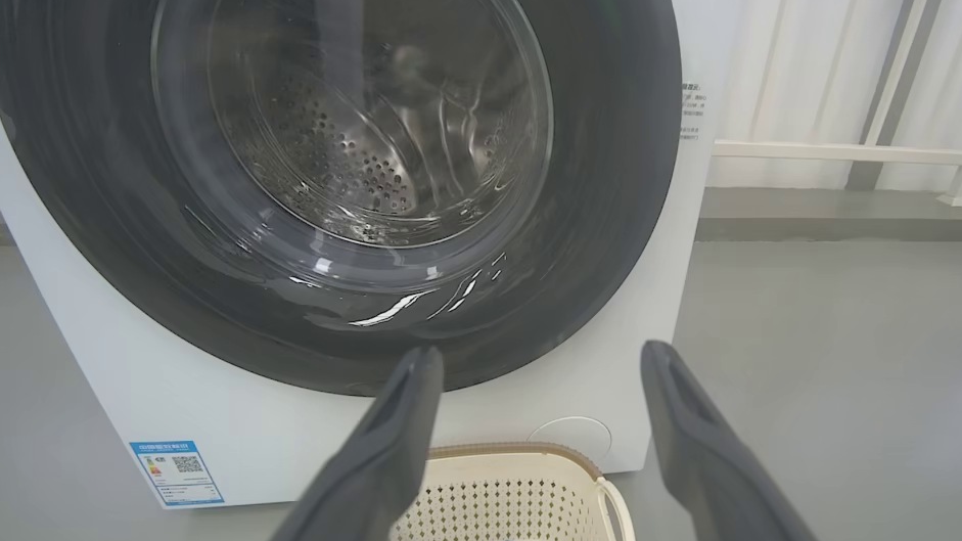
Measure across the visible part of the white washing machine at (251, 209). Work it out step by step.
True span ~ 56.8 cm
Opposite edges: (1, 209), (697, 209)
Span in pixels = 697 - 1 = 696 px
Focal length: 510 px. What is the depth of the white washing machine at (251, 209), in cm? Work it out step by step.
Depth = focal length * true span / span in pixels = 510 * 56.8 / 696 = 41.6 cm
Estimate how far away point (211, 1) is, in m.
0.347
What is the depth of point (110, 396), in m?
0.471
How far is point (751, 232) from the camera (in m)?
1.338
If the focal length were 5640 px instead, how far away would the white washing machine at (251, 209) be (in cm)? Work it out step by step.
Depth = focal length * true span / span in pixels = 5640 * 56.8 / 696 = 460.3 cm
